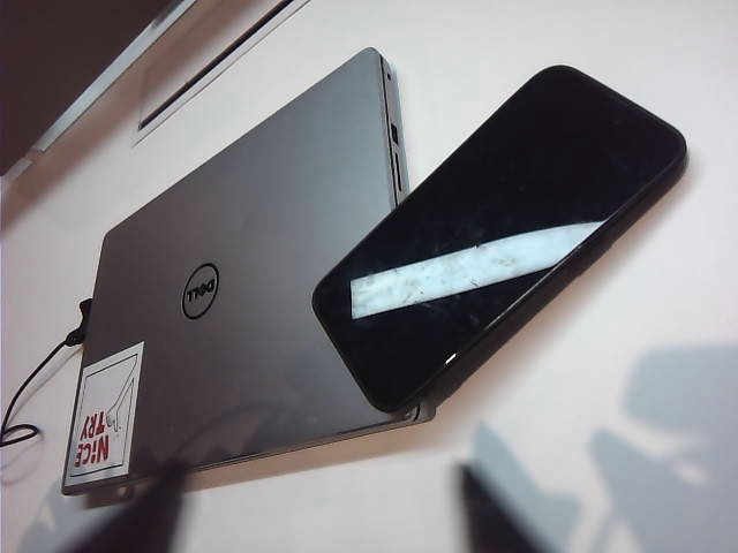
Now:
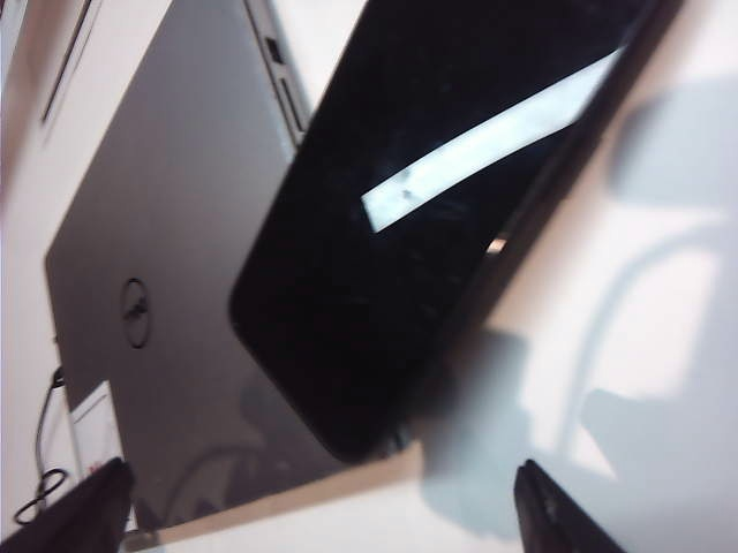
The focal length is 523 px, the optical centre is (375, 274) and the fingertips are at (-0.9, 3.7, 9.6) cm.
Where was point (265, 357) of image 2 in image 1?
[335, 331]
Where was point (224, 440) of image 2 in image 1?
[259, 399]
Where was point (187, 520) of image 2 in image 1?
[193, 465]
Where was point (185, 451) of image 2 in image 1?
[212, 405]
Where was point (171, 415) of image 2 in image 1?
[207, 376]
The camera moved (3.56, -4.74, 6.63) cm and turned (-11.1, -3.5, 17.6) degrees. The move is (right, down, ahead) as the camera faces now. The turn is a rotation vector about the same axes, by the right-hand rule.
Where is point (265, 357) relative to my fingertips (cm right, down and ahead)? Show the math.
Same point in image 1: (335, 331)
Lens distortion: small
Corrected for the turn = (335, 331) rotated by (11.1, 3.5, -17.6) degrees = (370, 235)
Disparity in y = 235 − 357 = -122 px
Pixels from centre = 235 − 274 = -39 px
Depth = (focal length × move down − pixels from centre × move ahead) / disparity = (523 × (-4.74) − (-39) × 6.63) / (-122) = (-2479.02 − (-258.57)) / (-122) = -2220.45 / (-122) = 18.2 cm
Right of the camera = (x − centre x) × depth / focal length = (265 − 375) × 18.2 / 523 = -3.8 cm
Down from the camera = (y − centre y) × depth / focal length = (357 − 274) × 18.2 / 523 = 2.9 cm
From the fingertips = (right, down, depth) − fingertips = (-3.8, 2.9, 18.2) − (-0.9, 3.7, 9.6) = (-2.9, -0.8, 8.6) cm
Between the fingers? no
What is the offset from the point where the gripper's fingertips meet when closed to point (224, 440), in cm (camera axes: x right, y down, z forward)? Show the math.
Same point in image 1: (259, 399)
Lens distortion: small
Corrected for the turn = (259, 399) rotated by (11.1, 3.5, -17.6) degrees = (321, 319)
Disparity in y = 319 − 440 = -121 px
Pixels from centre = 319 − 274 = 45 px
Depth = (focal length × move down − pixels from centre × move ahead) / disparity = (523 × (-4.74) − 45 × 6.63) / (-121) = (-2479.02 − 298.35) / (-121) = -2777.37 / (-121) = 23.0 cm
Right of the camera = (x − centre x) × depth / focal length = (224 − 375) × 23.0 / 523 = -6.6 cm
Down from the camera = (y − centre y) × depth / focal length = (440 − 274) × 23.0 / 523 = 7.3 cm
From the fingertips = (right, down, depth) − fingertips = (-6.6, 7.3, 23.0) − (-0.9, 3.7, 9.6) = (-5.7, 3.6, 13.4) cm
Between the fingers? no
